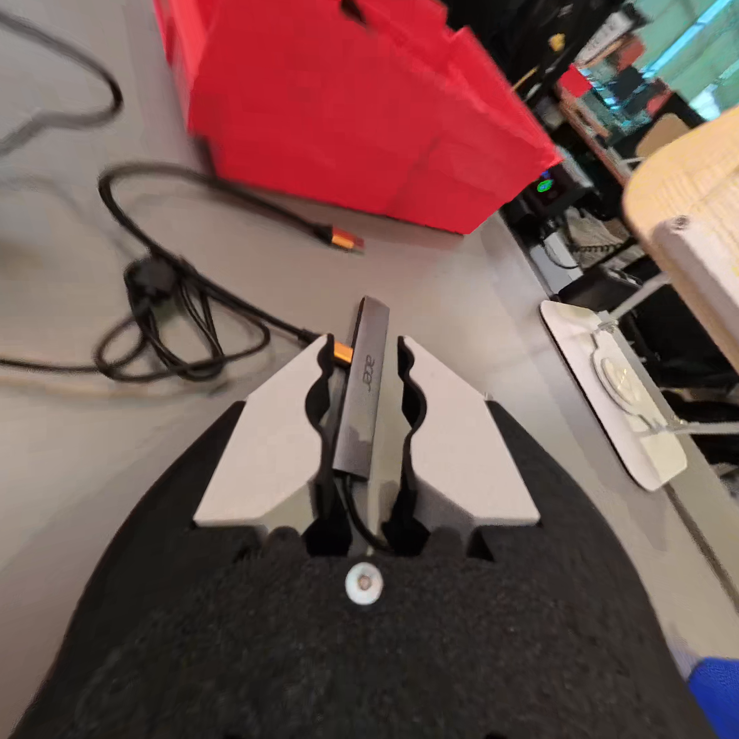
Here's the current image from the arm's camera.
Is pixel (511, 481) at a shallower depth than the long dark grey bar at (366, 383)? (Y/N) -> Y
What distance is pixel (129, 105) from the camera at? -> about 19.3 cm
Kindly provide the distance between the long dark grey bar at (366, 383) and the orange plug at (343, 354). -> about 2.2 cm
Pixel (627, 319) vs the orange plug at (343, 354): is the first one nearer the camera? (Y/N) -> N
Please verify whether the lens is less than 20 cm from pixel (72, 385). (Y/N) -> Y
